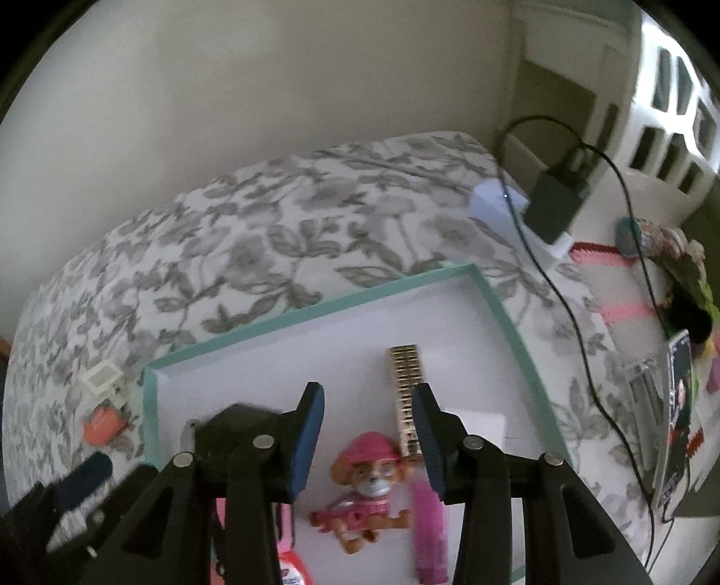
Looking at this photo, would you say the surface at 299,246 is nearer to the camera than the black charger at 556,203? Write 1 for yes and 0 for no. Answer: 0
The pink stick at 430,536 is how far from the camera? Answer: About 0.13 m.
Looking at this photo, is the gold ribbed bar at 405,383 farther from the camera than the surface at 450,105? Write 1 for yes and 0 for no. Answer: 0
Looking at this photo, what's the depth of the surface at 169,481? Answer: About 0.05 m.
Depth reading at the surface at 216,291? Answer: About 0.24 m.
